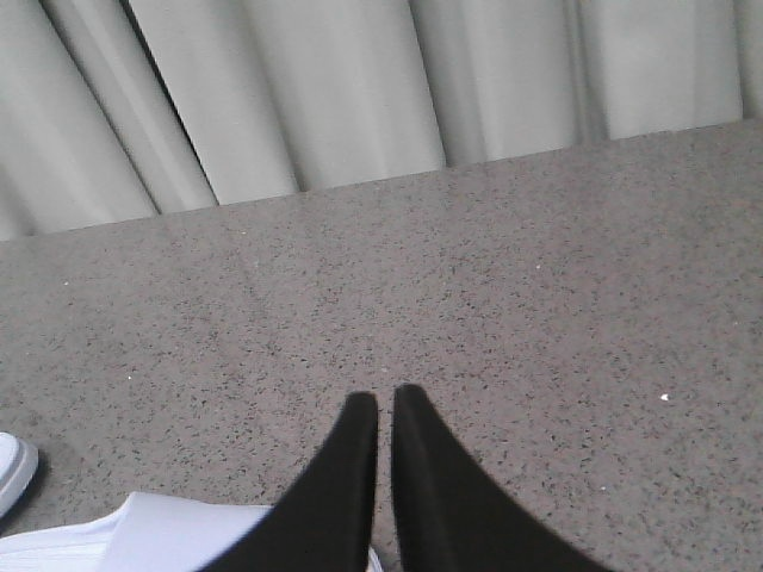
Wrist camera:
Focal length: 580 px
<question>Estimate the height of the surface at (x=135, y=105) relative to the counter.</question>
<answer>0.125 m</answer>
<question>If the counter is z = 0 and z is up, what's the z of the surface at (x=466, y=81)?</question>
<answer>0.079 m</answer>
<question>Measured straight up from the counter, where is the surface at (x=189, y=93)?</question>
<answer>0.127 m</answer>
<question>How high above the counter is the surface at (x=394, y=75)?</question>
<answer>0.104 m</answer>
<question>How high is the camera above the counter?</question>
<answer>0.276 m</answer>
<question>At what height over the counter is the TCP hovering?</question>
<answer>0.184 m</answer>
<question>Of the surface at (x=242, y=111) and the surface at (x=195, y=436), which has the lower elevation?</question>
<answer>the surface at (x=195, y=436)</answer>
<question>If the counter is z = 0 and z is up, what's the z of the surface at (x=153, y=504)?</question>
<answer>0.051 m</answer>
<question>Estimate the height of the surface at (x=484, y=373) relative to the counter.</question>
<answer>0.000 m</answer>
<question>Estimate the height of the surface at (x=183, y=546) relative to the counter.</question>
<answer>0.049 m</answer>
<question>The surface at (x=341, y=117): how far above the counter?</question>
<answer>0.068 m</answer>
